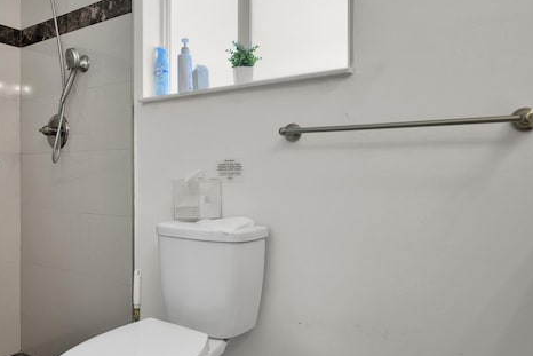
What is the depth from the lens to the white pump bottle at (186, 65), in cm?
160.8
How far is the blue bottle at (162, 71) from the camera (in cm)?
165.4
